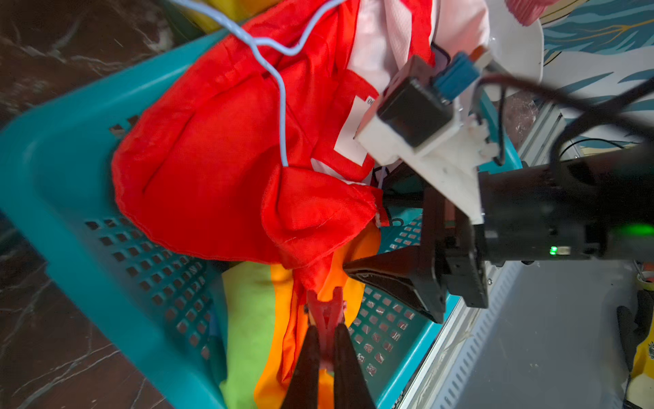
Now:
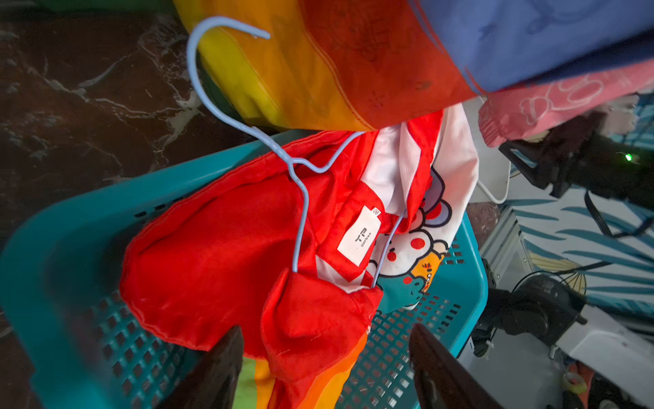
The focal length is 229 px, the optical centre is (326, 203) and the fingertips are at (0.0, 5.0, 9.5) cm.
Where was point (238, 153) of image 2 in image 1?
[198, 48]
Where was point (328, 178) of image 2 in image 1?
[304, 64]
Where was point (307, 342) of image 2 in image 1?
[313, 230]
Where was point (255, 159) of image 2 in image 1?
[213, 47]
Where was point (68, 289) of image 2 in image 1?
[66, 200]
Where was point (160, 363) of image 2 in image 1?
[182, 279]
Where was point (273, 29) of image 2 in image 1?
out of view
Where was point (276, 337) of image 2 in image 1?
[279, 228]
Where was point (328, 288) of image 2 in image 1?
[325, 179]
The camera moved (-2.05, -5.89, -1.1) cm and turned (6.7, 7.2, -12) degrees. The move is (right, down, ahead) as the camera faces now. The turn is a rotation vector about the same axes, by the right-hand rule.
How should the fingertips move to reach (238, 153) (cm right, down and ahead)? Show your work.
Same point in image 1: (198, 48)
Lens distortion: small
Corrected for the turn = (198, 48) rotated by (-6.7, -7.2, 12) degrees = (203, 50)
Parallax in y = 50 - 153 = -103 px
Pixels from centre = 50 - 203 = -153 px
Depth = (focal length × move down - pixels from centre × move ahead) / parallax = (229 × (-5.89) - (-153) × (-1.1)) / (-103) = (-1348.81 - 168.3) / (-103) = -1517.11 / (-103) = 14.7 cm
Right of the camera ≈ -5.7 cm
Down from the camera ≈ -3.0 cm
From the fingertips = (right, down, depth) - fingertips = (-5.7, -3.0, 14.7) - (0.0, 5.0, 9.5) = (-5.7, -8.0, 5.2) cm
Between the fingers? no
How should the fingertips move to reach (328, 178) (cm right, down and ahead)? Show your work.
Same point in image 1: (304, 64)
Lens distortion: small
Corrected for the turn = (304, 64) rotated by (-6.7, -7.2, 12) degrees = (302, 93)
Parallax in y = 93 - 178 = -85 px
Pixels from centre = 93 - 203 = -110 px
Depth = (focal length × move down - pixels from centre × move ahead) / parallax = (229 × (-5.89) - (-110) × (-1.1)) / (-85) = (-1348.81 - 121) / (-85) = -1469.81 / (-85) = 17.3 cm
Right of the camera = (x - centre x) × depth / focal length = (328 - 326) × 17.3 / 229 = 0.2 cm
Down from the camera = (y - centre y) × depth / focal length = (178 - 203) × 17.3 / 229 = -1.9 cm
From the fingertips = (right, down, depth) - fingertips = (0.2, -1.9, 17.3) - (0.0, 5.0, 9.5) = (0.2, -6.9, 7.8) cm
Between the fingers? no
